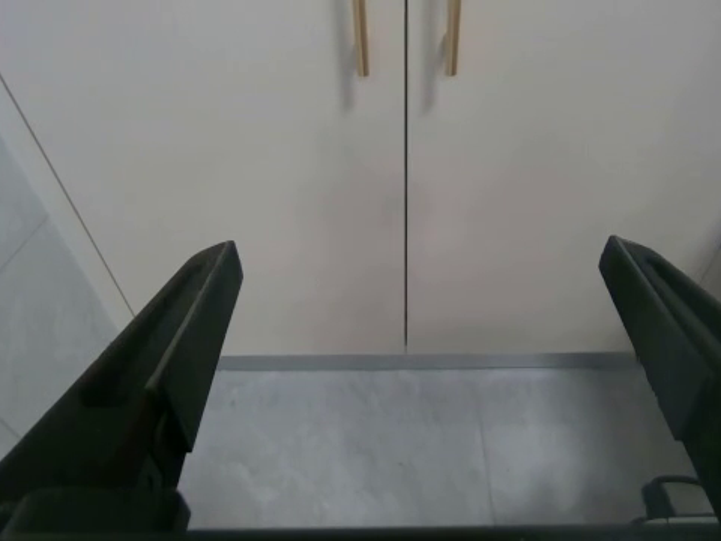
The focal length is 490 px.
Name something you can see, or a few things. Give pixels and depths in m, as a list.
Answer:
- cabinet doors [404, 166]: 0.533 m

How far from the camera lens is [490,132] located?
49.7cm

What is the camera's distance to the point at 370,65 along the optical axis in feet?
1.494

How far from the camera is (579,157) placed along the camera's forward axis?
0.513 meters

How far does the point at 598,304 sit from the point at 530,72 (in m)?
0.370

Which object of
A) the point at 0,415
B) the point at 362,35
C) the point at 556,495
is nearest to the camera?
the point at 362,35

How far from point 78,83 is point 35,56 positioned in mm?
40

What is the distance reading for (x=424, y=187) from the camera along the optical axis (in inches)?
21.56

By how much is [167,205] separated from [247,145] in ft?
0.437

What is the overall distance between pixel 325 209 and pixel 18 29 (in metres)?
0.327

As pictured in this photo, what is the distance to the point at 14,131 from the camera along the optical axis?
519 mm

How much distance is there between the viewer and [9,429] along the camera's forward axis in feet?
1.770

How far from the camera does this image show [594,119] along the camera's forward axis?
481 mm

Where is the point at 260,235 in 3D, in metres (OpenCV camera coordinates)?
(-0.124, -0.043, 0.605)

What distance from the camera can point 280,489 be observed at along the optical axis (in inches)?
28.31

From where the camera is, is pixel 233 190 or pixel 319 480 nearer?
pixel 233 190

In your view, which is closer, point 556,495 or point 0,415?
point 0,415

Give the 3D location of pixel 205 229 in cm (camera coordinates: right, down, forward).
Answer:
(-19.0, -5.0, 60.0)
